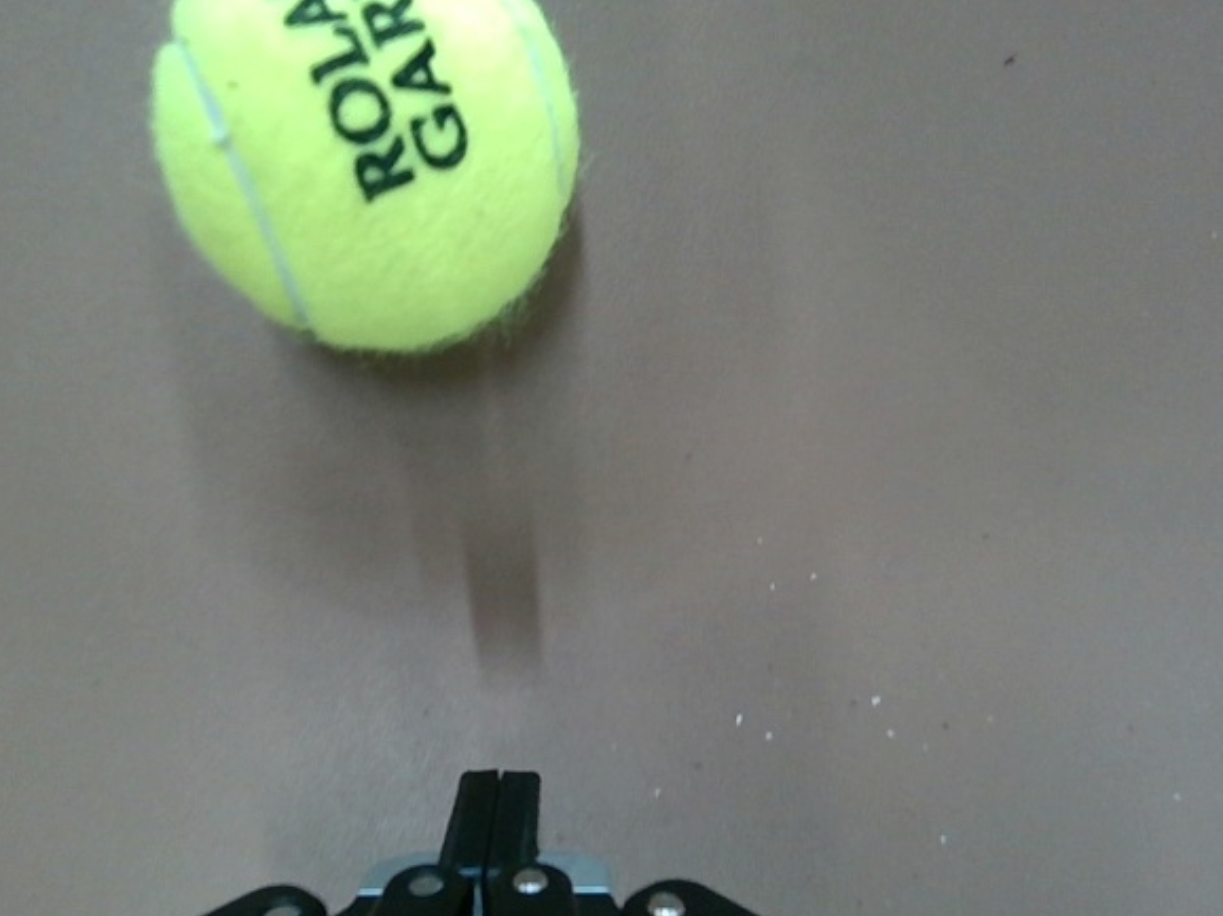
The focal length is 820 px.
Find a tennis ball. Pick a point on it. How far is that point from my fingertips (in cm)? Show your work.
Where the fingertips would meet: pixel (501, 820), depth: about 16.4 cm
Tennis ball: pixel (369, 151), depth: about 11.1 cm
Forward = object depth - fingertip depth = 11.1 - 16.4 = -5.3 cm
Right of the fingertips: about -1.5 cm
Down from the fingertips: about -11.1 cm
Distance = sqrt(forward^2 + right^2 + down^2) = sqrt((-5.3)^2 + (-1.5)^2 + (-11.1)^2) = 12.4 cm
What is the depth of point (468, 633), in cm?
19.0
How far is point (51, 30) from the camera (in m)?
0.157
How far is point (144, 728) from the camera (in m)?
0.185
